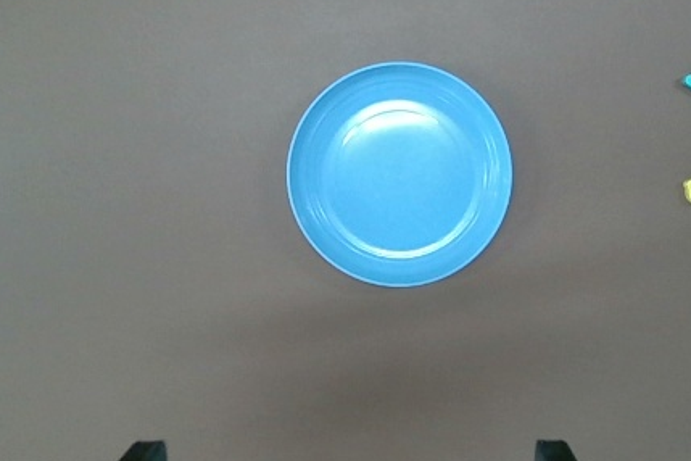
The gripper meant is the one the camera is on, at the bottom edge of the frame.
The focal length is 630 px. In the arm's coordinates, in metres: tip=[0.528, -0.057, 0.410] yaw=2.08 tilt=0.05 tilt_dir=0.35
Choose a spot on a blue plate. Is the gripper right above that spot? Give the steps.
Blue plate: pixel (398, 163)
Spot straight below the gripper: (384, 224)
Error right in the picture ≈ 0.015 m
Error up in the picture ≈ 0.055 m
Picture right, in the arm's axes = (cos(yaw), sin(yaw)) = (cos(2.08), sin(2.08)) = (-0.487, 0.873)
Picture up, in the arm's axes = (-sin(yaw), cos(yaw)) = (-0.873, -0.487)
Move = error right * picture right + error up * picture up = 0.015 * (-0.487, 0.873) + 0.055 * (-0.873, -0.487) = (-0.055, -0.014) m
Goal = tip + move = (0.528, -0.057) + (-0.055, -0.014) = (0.473, -0.071) m
Distance to move = sqrt((-0.055)^2 + (-0.014)^2) = 0.057 m
Lined up (within 0.02 m)? 0.057 >= 0.02, so no
